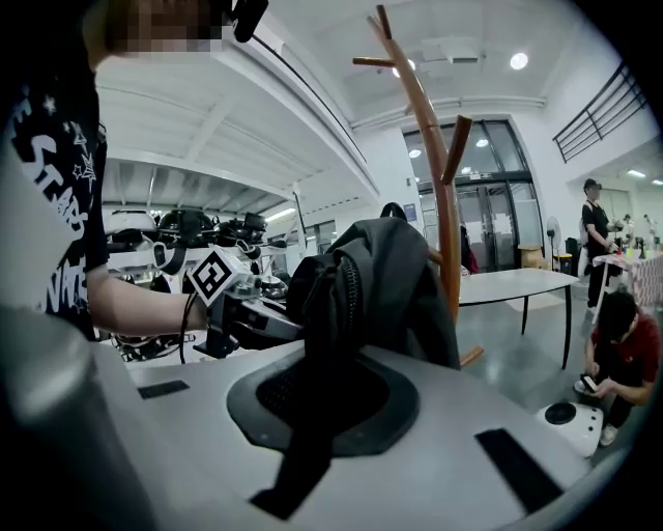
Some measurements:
### In terms of depth, which comes first from the camera: the rack near (x=440, y=175) or the point at (x=239, y=204)? Answer 'None' if you can't see it.
The rack near (x=440, y=175), by the look of it.

### How far are the point at (x=277, y=317) and the point at (x=449, y=179) from each other?
About 30.7 centimetres, straight-line.

